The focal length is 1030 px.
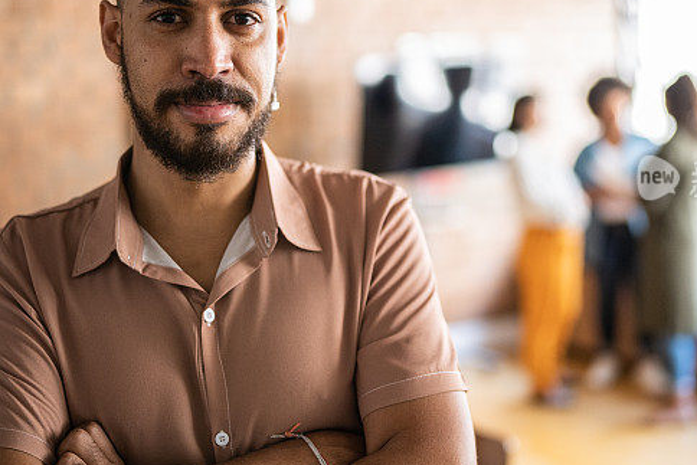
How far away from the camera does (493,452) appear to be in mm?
2428

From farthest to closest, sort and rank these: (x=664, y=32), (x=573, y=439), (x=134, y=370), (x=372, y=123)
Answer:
(x=372, y=123) > (x=573, y=439) > (x=664, y=32) > (x=134, y=370)

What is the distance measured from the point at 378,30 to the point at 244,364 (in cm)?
526

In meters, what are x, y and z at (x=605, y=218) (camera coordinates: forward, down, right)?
(5.79, -0.08, 1.46)

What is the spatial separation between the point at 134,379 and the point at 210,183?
0.31m

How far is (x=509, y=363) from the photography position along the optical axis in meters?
6.76

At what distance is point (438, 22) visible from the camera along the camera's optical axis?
22.3 ft

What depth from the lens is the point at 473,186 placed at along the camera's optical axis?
277 inches

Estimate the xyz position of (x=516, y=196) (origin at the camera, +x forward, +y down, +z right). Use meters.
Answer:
(5.69, -0.20, 0.94)

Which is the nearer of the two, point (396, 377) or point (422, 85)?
point (396, 377)

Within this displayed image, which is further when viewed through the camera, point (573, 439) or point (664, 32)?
point (573, 439)

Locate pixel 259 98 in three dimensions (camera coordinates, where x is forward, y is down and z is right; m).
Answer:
(1.53, -0.20, -0.13)

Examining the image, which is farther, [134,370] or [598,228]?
[598,228]

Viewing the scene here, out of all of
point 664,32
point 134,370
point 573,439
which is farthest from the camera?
point 573,439

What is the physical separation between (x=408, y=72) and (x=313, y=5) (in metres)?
0.74

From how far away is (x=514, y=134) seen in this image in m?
5.68

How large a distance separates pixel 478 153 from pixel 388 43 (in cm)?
95

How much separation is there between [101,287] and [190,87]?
34 cm

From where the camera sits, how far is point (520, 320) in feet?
23.9

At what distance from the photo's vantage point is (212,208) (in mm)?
1614

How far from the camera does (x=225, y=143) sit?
1.50 m

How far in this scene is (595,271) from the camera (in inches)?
244

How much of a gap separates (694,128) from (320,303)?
89.3 inches
